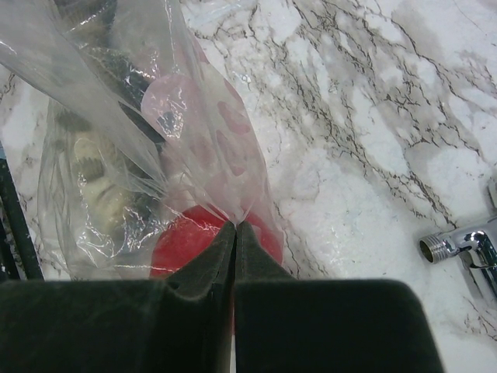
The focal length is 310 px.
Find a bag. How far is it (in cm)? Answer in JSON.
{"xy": [152, 161], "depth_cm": 23.2}
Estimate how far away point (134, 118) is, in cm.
23.7
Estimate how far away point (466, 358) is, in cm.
21.6
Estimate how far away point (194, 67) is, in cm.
24.8
